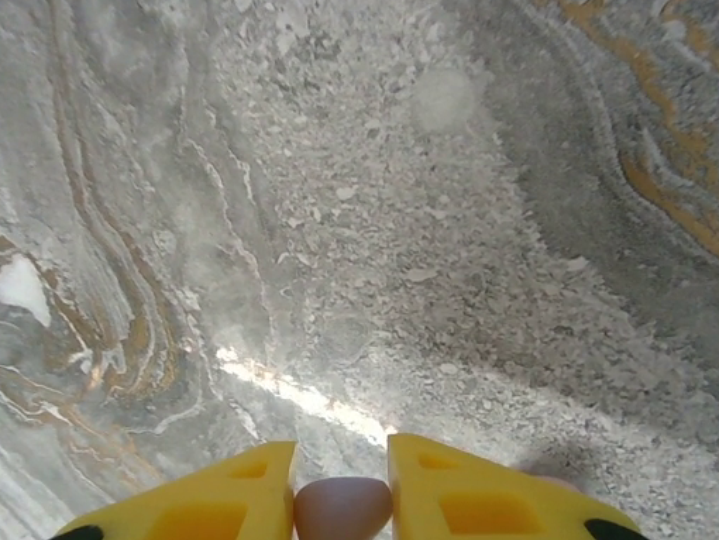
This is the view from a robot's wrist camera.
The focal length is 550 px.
Measured from the camera, point (188, 427) is 5.6 in away.
Between point (117, 59) and the pale pink earbud at (341, 509), the lens is nearest to the pale pink earbud at (341, 509).
In this image, the depth of point (269, 451) is roughly 3.3 in.
Measured point to point, point (246, 385) and the pale pink earbud at (341, 509) are 2.0 in apart.
Straight-line distance, point (188, 427) to point (81, 487): 1.9 in.
